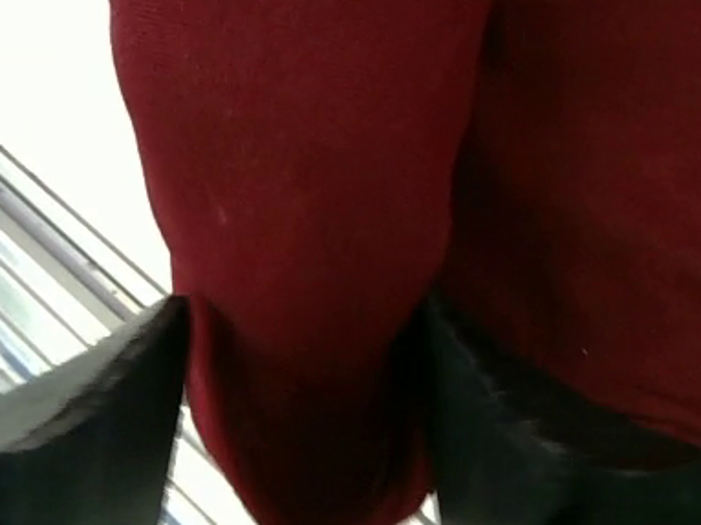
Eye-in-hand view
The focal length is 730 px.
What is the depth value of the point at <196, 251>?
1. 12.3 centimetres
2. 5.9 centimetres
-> 1. 12.3 centimetres
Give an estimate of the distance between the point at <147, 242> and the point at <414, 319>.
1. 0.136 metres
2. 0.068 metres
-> 1. 0.136 metres
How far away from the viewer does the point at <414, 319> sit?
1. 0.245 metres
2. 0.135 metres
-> 2. 0.135 metres
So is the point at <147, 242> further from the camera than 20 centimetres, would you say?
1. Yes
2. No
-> 1. Yes
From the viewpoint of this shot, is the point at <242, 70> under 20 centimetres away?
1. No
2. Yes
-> 2. Yes
